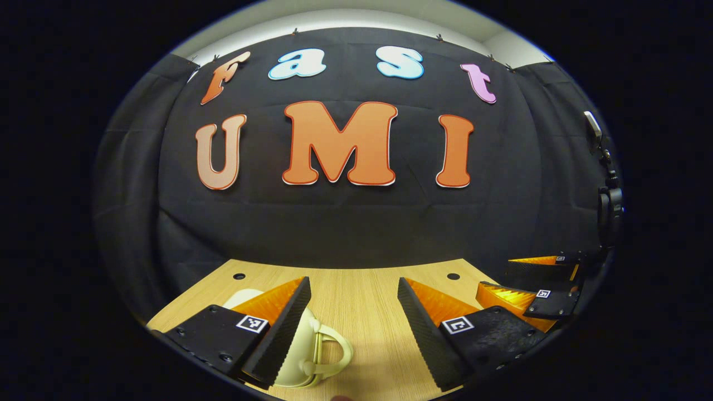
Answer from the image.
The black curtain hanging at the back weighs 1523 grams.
Prompt: If I'm looking through this camera, how far away is the spot at (468, 220), in cm?
Response: 62.4cm.

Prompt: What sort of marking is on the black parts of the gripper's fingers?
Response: They carry small square black-and-white markers that look like simple printed codes.

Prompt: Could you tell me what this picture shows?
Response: It is a fisheye view of a gripper with black and orange fingers over a wooden table with a pale cup, facing a black curtain with colourful letters spelling "Fast UMI".

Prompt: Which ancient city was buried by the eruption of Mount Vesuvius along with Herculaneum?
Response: Pompeii was buried along with Herculaneum when Vesuvius erupted in 79 AD.

Prompt: Along the viewing direction, how far away is the desk seen at (361, 301), in cm?
Response: 49.5cm.

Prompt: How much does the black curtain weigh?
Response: The black curtain weighs 1523 grams.

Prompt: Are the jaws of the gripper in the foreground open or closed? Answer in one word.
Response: Open

Prompt: I'm checking: the spot at (276, 165) further than 110cm from the camera? Answer yes or no.
Response: No.

